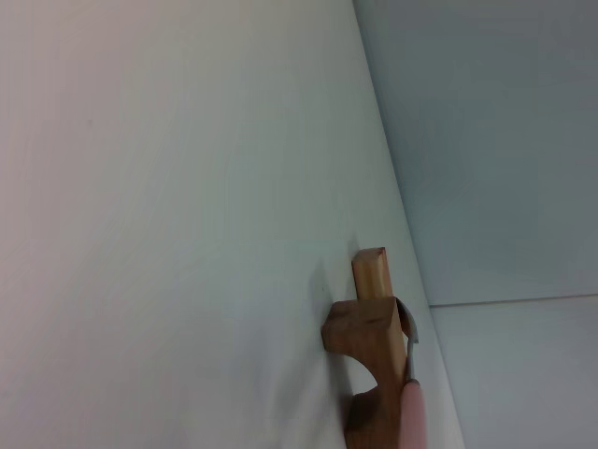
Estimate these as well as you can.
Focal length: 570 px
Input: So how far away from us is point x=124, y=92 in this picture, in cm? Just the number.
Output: 12.3
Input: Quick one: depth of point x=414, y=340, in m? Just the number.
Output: 0.285
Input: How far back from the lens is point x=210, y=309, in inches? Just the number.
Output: 5.8
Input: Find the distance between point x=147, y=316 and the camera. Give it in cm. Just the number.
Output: 11.9
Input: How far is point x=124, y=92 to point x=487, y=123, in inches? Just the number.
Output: 17.5
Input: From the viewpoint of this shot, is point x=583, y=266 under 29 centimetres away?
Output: no
